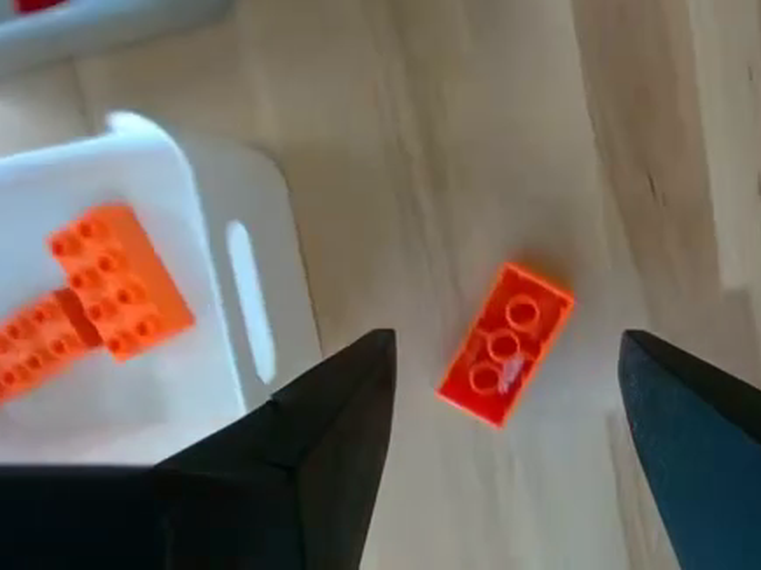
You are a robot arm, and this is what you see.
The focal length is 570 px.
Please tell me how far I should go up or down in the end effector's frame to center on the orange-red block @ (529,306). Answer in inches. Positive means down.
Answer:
+1.6
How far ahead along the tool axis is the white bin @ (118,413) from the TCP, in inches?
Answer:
5.4
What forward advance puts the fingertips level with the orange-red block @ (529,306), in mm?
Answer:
111
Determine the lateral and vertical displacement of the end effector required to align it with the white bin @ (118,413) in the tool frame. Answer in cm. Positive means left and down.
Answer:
(+18.2, +11.0)
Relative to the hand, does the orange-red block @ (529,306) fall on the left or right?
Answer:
right
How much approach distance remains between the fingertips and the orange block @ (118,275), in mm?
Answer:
128
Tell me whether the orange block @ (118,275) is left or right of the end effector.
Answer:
left
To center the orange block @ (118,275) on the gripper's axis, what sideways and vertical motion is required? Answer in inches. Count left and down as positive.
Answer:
(+6.3, +1.3)
